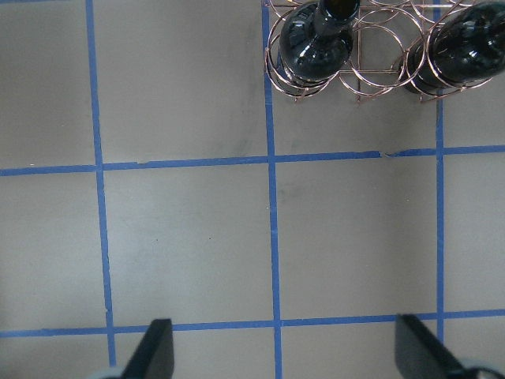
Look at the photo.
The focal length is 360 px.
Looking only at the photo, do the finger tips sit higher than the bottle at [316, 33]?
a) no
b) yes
a
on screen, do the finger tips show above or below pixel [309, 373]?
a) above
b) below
a
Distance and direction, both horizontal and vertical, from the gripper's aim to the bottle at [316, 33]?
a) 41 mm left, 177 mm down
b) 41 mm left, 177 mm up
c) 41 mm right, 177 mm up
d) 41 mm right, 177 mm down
c
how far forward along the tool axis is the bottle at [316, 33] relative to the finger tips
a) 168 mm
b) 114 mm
a
